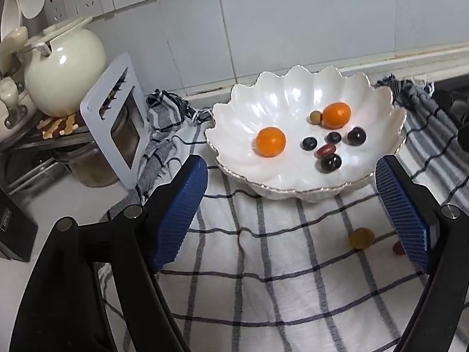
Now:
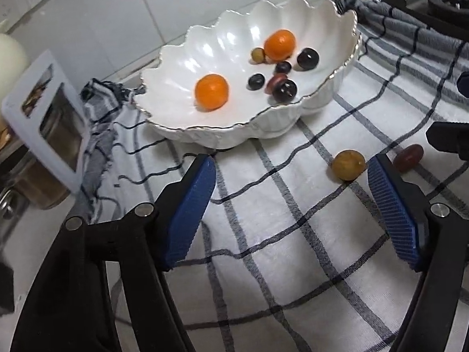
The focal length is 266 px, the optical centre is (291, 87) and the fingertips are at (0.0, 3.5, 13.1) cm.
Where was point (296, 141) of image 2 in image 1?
[328, 206]
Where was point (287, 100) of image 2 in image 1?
[331, 169]
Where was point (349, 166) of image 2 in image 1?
[362, 241]
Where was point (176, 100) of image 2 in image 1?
[239, 139]
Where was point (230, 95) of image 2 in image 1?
[285, 149]
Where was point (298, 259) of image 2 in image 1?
[305, 294]
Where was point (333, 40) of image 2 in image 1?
[381, 126]
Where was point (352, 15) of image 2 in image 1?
[404, 114]
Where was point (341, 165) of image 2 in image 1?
[356, 238]
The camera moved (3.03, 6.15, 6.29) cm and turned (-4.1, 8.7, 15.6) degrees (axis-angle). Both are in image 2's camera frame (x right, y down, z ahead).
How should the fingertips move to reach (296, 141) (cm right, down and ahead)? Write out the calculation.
Same point in image 1: (328, 206)
Lens distortion: too large to triangulate
Estimated depth ≈ 26.4 cm
Right of the camera = (x - centre x) × depth / focal length = (296 - 291) × 26.4 / 266 = 0.5 cm
Down from the camera = (y - centre y) × depth / focal length = (141 - 87) × 26.4 / 266 = 5.4 cm
From the fingertips = (right, down, depth) - fingertips = (0.5, 5.4, 26.4) - (0.0, 3.5, 13.1) = (0.5, 1.9, 13.3) cm
Between the fingers? no
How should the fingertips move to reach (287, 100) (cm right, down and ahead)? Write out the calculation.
Same point in image 1: (331, 169)
Lens distortion: too large to triangulate
Estimated depth ≈ 29.3 cm
Right of the camera = (x - centre x) × depth / focal length = (287 - 291) × 29.3 / 266 = -0.4 cm
Down from the camera = (y - centre y) × depth / focal length = (100 - 87) × 29.3 / 266 = 1.4 cm
From the fingertips = (right, down, depth) - fingertips = (-0.4, 1.4, 29.3) - (0.0, 3.5, 13.1) = (-0.4, -2.1, 16.2) cm
Between the fingers? no
